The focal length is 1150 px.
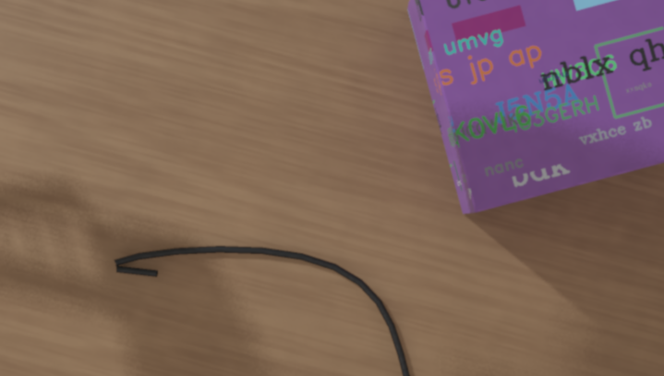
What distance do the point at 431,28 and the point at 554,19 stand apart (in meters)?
0.05

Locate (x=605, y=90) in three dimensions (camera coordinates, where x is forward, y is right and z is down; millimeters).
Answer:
(463, 111, -40)

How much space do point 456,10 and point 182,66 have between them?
0.452ft

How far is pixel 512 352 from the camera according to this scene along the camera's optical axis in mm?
523

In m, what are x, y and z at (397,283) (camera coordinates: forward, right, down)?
(0.525, 0.030, 0.044)

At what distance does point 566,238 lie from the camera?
524 millimetres

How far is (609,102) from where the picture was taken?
0.46 m

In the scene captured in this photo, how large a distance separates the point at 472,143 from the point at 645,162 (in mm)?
70

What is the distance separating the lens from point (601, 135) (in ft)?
1.52

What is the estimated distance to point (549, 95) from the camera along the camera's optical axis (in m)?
0.46

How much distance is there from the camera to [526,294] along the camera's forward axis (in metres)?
0.52

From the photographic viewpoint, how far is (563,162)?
1.519 ft

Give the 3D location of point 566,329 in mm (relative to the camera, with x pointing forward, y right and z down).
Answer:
(522, 107, 64)

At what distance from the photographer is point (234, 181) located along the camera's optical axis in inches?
20.83

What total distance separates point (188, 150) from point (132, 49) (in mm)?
54

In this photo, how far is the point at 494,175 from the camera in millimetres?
464
